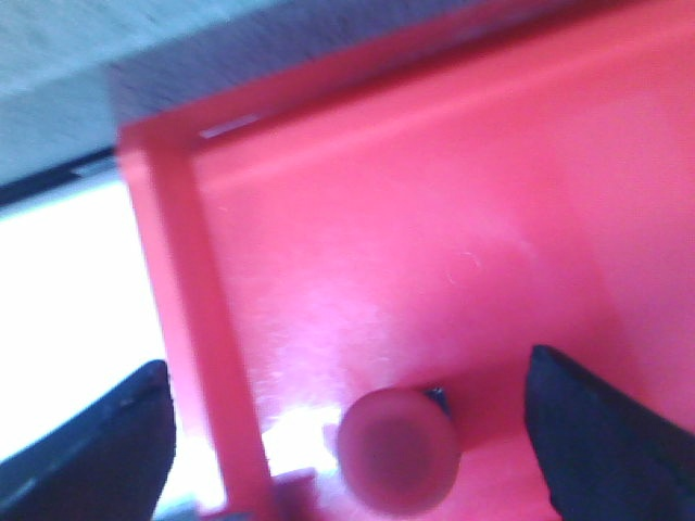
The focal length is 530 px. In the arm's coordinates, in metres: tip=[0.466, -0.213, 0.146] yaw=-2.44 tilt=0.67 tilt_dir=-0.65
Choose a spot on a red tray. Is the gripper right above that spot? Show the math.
Red tray: at (471, 206)
Spot straight below the gripper: (379, 397)
Offset right in the image ≈ 0.038 m
Offset up in the image ≈ 0.083 m
Image right, in the arm's axes = (cos(yaw), sin(yaw)) = (cos(-2.44), sin(-2.44)) = (-0.764, -0.645)
Image up, in the arm's axes = (-sin(yaw), cos(yaw)) = (0.645, -0.764)
Move = offset right * image right + offset up * image up = 0.038 * (-0.764, -0.645) + 0.083 * (0.645, -0.764) = (0.025, -0.088) m
New position = tip + move = (0.466, -0.213) + (0.025, -0.088) = (0.491, -0.301) m
Distance to move = sqrt(0.025^2 + (-0.088)^2) = 0.091 m
Lined up (within 0.02 m)? 0.091 >= 0.02, so no
